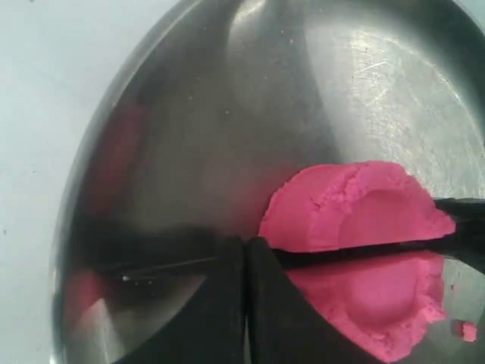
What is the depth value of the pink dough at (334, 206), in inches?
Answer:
4.9
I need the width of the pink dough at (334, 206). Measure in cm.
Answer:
2.8
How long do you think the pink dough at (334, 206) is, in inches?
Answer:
2.5
